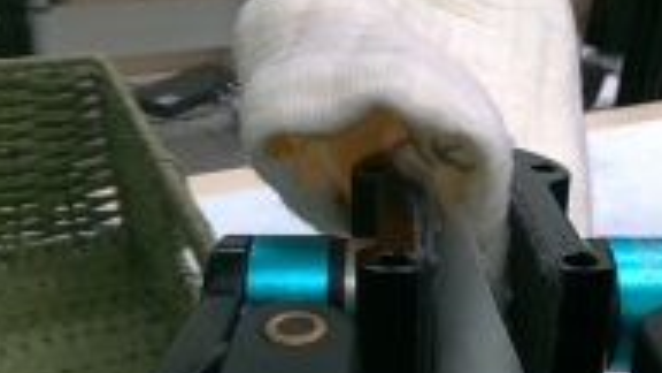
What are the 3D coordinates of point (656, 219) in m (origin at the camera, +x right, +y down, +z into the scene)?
(0.243, 0.024, 0.542)

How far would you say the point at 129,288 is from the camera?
1.398 feet

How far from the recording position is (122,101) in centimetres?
37.5

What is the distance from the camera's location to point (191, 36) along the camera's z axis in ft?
6.879

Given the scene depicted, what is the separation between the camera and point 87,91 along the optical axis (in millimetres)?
433

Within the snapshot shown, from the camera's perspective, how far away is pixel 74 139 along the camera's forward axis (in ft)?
1.444

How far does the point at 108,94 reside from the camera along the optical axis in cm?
40.7

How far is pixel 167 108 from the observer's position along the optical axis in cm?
240.3

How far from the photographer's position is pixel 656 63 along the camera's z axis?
164.5 cm

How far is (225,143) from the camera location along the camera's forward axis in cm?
225.3
